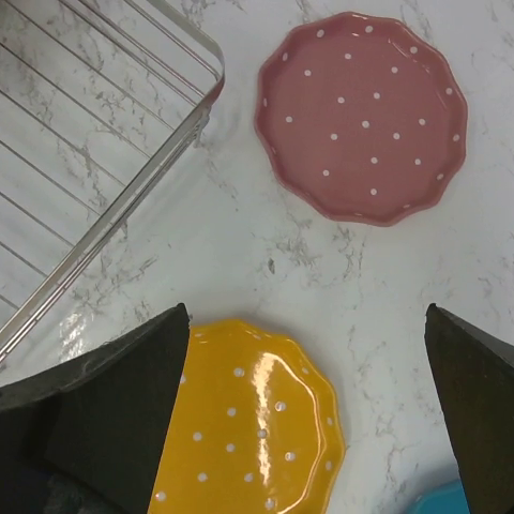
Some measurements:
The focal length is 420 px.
1. How far would the fingers have to move in a straight line to touch the dish rack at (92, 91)? Roughly is fine.
32 cm.
2. How much do the fingers need to go left or right to get in line with the orange plate at (254, 441)? Roughly is fine.
4 cm left.
3. The orange plate at (254, 441) is how far from the camera? Roughly is fine.
34 cm.
